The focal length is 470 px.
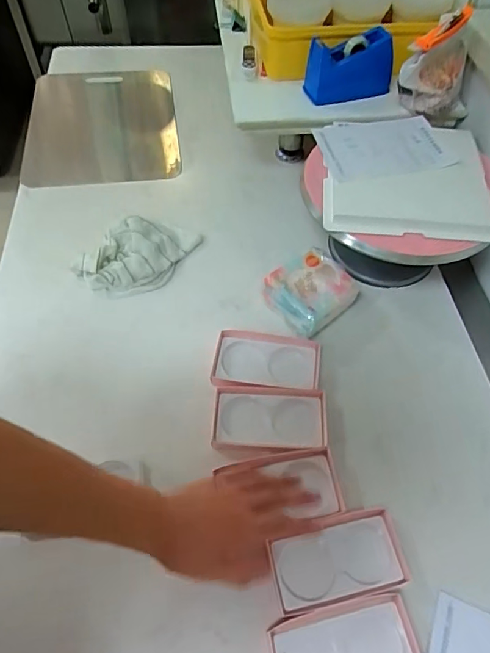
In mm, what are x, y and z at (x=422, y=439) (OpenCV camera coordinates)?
(232, 147, 614)

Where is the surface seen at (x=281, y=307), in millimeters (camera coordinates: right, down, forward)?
(52, -27, 680)

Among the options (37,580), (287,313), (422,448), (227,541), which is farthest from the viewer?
(287,313)

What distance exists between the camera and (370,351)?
2.247 ft

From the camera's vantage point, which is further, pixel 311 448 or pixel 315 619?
pixel 311 448

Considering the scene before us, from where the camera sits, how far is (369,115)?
0.774m

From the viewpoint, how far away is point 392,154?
68.8 centimetres

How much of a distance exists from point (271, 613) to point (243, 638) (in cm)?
3.6

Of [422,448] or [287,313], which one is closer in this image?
[422,448]

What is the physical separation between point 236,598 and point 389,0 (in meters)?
0.911

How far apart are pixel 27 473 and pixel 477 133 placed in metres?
0.820

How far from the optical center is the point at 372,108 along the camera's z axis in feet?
2.571

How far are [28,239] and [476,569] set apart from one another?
0.794m

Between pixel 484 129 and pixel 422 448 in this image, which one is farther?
pixel 484 129

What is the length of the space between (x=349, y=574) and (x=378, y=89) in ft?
2.430

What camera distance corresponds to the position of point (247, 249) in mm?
766

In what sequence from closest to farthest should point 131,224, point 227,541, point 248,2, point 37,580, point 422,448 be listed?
point 227,541 → point 37,580 → point 422,448 → point 131,224 → point 248,2

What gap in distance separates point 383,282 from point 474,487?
32.8 cm

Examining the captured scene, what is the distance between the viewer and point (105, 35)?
1223 millimetres

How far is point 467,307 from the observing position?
0.787 metres

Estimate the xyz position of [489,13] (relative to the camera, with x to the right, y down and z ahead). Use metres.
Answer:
(0.385, -0.494, 0.724)

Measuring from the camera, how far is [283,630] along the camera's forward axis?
48.8 centimetres

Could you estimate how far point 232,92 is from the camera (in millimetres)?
804
